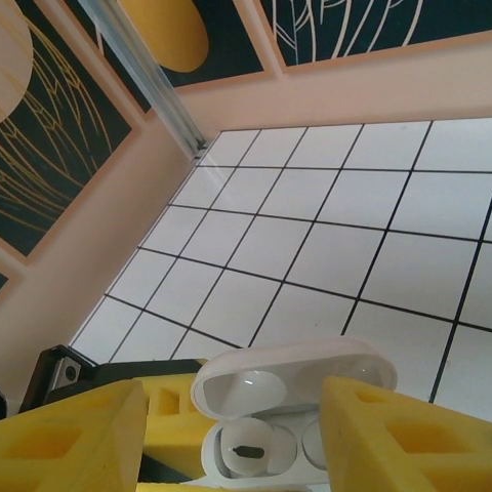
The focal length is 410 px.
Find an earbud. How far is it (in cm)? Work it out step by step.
Pixel: (256, 448)
Opposite edges: (221, 446), (296, 446)
Apparent size = 296 - 221 = 75 px
Physical size ≈ 2.2 cm
Distance from the camera = focal length · physical size / apparent size = 410 · 2.2 / 75 = 12.0 cm
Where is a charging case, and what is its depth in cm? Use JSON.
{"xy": [270, 384], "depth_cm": 11.9}
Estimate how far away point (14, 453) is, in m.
0.07
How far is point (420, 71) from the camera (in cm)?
52.7
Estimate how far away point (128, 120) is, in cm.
76.5
